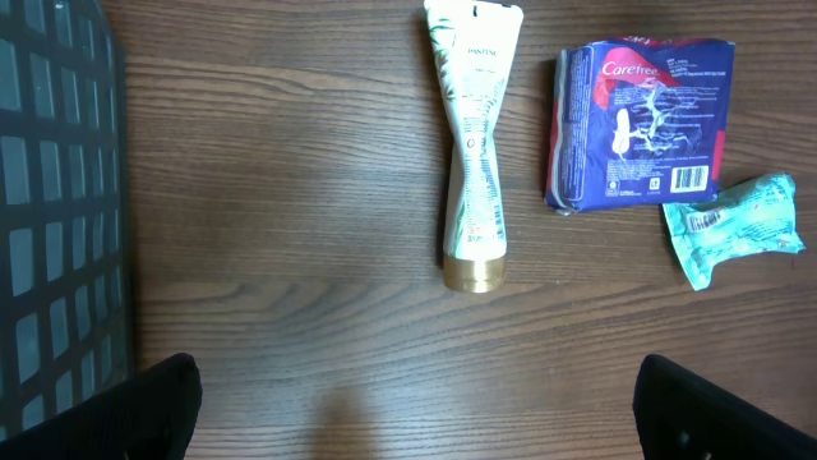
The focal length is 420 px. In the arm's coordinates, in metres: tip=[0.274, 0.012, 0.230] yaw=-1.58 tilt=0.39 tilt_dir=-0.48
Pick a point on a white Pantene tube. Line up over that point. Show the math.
White Pantene tube: at (472, 26)
Where the gripper would land: (354, 239)
Error right in the image ≈ 0.080 m
Error up in the image ≈ 0.153 m
Image right, in the arm's axes = (cos(yaw), sin(yaw)) = (cos(-1.58), sin(-1.58)) = (-0.009, -1.000)
Image up, in the arm's axes = (-sin(yaw), cos(yaw)) = (1.000, -0.009)
Move = error right · image right + error up · image up = 0.080 · (-0.009, -1.000) + 0.153 · (1.000, -0.009) = (0.152, -0.081) m
Target = tip + move = (0.274, 0.012) + (0.152, -0.081) = (0.426, -0.069) m
Length of the move = √(0.152² + (-0.081)²) = 0.172 m
Lined up already (within 0.02 m)? 0.172 ≥ 0.02, so no
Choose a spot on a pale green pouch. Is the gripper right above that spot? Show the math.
Pale green pouch: at (738, 225)
Where the gripper would land: (354, 239)
Error right in the image ≈ 0.329 m
Error up in the image ≈ 0.011 m
Image right, in the arm's axes = (cos(yaw), sin(yaw)) = (cos(-1.58), sin(-1.58)) = (-0.009, -1.000)
Image up, in the arm's axes = (-sin(yaw), cos(yaw)) = (1.000, -0.009)
Move = error right · image right + error up · image up = 0.329 · (-0.009, -1.000) + 0.011 · (1.000, -0.009) = (0.008, -0.329) m
Target = tip + move = (0.274, 0.012) + (0.008, -0.329) = (0.282, -0.317) m
Length of the move = √(0.008² + (-0.329)²) = 0.329 m
Lined up (within 0.02 m)? 0.329 ≥ 0.02, so no
